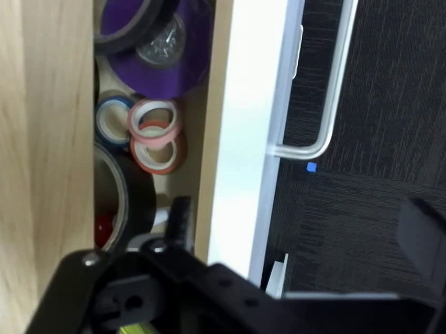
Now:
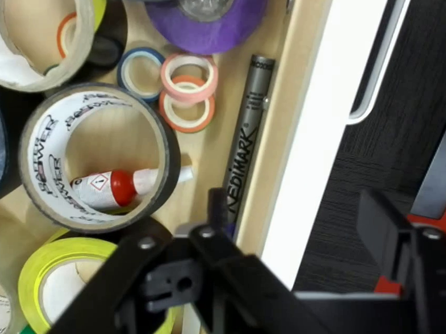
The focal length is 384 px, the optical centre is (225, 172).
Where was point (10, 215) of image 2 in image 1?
hidden
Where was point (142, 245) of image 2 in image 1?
on the gripper
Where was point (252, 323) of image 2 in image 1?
on the gripper
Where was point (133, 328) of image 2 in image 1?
on the gripper
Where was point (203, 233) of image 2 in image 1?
on the gripper
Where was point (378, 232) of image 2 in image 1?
on the gripper
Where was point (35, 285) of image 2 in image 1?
out of view
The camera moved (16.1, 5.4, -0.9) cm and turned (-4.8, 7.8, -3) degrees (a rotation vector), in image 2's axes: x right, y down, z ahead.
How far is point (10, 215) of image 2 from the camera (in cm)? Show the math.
Same point in image 1: hidden, so can't triangulate
Depth ≈ 31.0 cm
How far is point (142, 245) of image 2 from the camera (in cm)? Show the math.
Same point in image 1: it moves with the camera, so can't triangulate
Depth ≈ 11.3 cm
